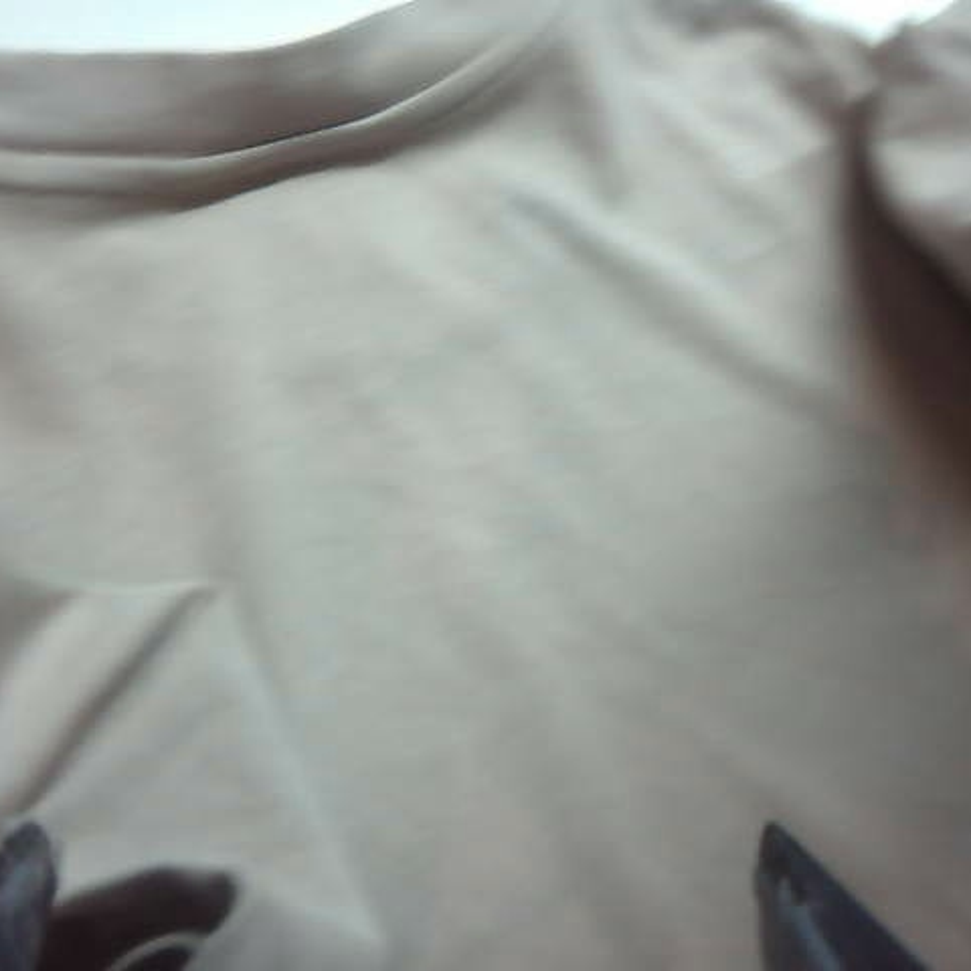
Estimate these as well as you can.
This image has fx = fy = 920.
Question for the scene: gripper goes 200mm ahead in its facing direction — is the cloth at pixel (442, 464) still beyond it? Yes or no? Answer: no
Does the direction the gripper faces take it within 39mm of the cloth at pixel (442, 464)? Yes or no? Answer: yes
